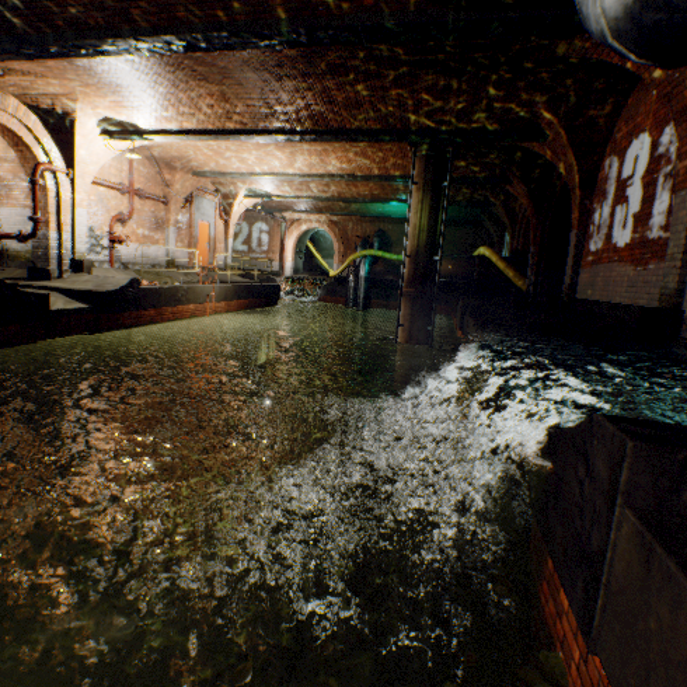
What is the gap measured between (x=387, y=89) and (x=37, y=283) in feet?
35.5

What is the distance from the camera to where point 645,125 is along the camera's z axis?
798 centimetres

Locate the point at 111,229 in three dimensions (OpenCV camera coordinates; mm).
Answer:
(-7945, -3891, 14955)

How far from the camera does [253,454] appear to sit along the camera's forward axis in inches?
587

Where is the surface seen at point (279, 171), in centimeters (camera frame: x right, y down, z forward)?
(-243, -644, 1675)

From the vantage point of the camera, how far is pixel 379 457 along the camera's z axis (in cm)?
1498

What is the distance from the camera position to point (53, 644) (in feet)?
23.0

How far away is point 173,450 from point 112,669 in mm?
7448

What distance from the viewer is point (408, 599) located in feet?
26.3

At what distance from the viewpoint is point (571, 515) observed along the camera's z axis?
244 cm

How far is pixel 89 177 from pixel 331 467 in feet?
38.8

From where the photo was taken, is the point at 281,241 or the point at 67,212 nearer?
the point at 67,212

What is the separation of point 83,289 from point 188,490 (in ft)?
20.3

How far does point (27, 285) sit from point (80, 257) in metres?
1.90

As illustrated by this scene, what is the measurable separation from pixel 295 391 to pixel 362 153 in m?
12.1

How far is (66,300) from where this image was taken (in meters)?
11.6

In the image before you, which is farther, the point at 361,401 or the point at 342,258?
the point at 342,258

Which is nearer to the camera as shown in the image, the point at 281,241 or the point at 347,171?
the point at 347,171

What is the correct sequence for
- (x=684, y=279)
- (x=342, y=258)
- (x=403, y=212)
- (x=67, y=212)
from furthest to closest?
(x=342, y=258) > (x=403, y=212) > (x=67, y=212) > (x=684, y=279)

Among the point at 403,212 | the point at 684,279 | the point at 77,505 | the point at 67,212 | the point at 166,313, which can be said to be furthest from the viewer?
the point at 403,212

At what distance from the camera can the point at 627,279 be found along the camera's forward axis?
26.3 ft

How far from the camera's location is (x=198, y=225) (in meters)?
20.4

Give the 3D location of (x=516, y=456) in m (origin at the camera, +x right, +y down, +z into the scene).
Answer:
(2.01, 1.32, 5.35)
